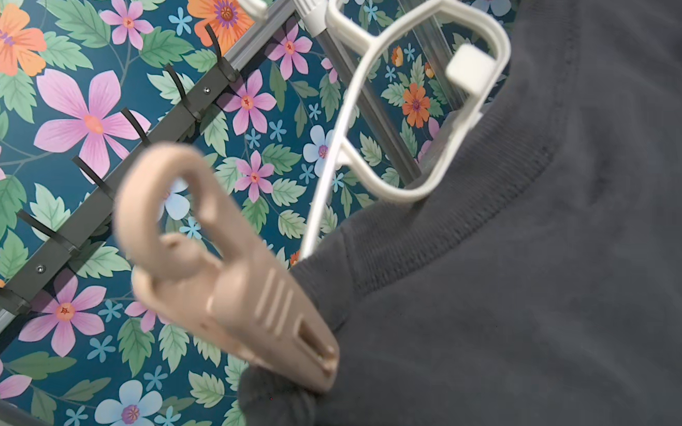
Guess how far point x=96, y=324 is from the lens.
16.1 in
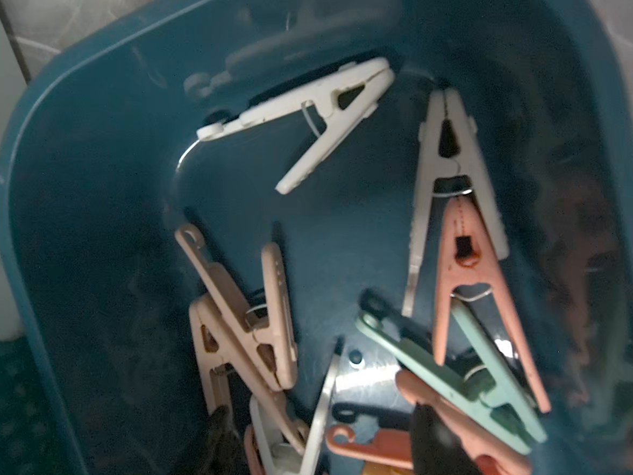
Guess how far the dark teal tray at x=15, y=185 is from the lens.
4.1 in
